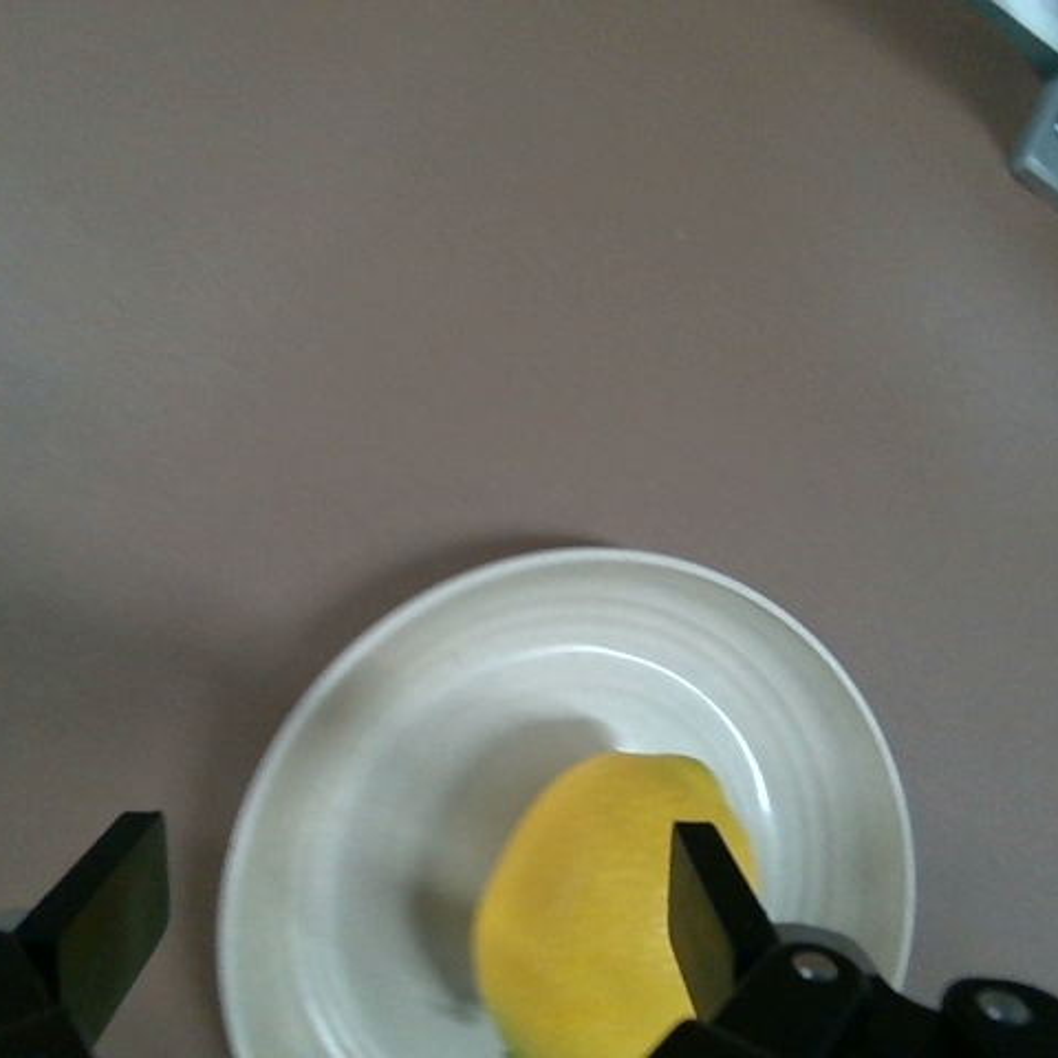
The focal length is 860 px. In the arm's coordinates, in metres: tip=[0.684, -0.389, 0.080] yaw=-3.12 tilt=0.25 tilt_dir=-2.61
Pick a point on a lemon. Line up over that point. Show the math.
Lemon: at (571, 953)
Where the gripper would land: (379, 776)
Gap right in the picture ≈ 0.038 m
Gap up in the picture ≈ -0.033 m
Picture right, in the arm's axes = (cos(yaw), sin(yaw)) = (cos(-3.12), sin(-3.12)) = (-1.000, -0.022)
Picture up, in the arm's axes = (-sin(yaw), cos(yaw)) = (0.022, -1.000)
Move = gap right × picture right + gap up × picture up = 0.038 × (-1.000, -0.022) + (-0.033) × (0.022, -1.000) = (-0.039, 0.032) m
New position = tip + move = (0.684, -0.389) + (-0.039, 0.032) = (0.645, -0.357) m
Length of the move = √((-0.039)² + 0.032²) = 0.050 m
Lined up before the move (within 0.02 m)? 0.050 ≥ 0.02, so no
